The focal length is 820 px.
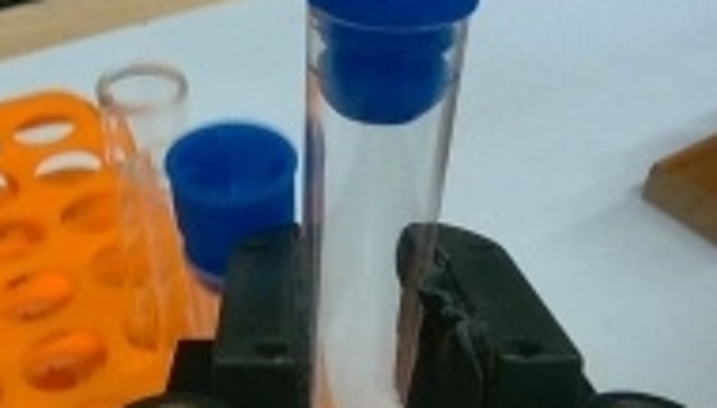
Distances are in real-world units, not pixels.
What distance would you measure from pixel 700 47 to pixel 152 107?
32.9cm

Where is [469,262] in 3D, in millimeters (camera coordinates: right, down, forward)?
(12, 7, 91)

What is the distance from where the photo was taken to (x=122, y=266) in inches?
7.45

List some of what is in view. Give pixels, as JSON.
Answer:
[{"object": "uncapped clear tube", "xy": [141, 171]}]

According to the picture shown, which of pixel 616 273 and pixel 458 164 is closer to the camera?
pixel 616 273

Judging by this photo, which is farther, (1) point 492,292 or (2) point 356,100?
(1) point 492,292

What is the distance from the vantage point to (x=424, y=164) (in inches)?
2.67

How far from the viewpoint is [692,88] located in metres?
0.366

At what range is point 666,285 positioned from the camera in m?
0.266

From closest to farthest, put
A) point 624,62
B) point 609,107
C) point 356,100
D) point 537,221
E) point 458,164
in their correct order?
1. point 356,100
2. point 537,221
3. point 458,164
4. point 609,107
5. point 624,62

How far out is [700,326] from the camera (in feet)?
0.824

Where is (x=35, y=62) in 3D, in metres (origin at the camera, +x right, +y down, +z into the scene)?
(-0.144, -0.063, 0.357)

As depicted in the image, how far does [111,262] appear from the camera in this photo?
0.190m

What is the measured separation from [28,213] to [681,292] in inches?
7.69

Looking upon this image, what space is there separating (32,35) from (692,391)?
0.349m

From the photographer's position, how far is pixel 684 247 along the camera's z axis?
281 millimetres

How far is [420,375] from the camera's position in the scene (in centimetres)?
9.0
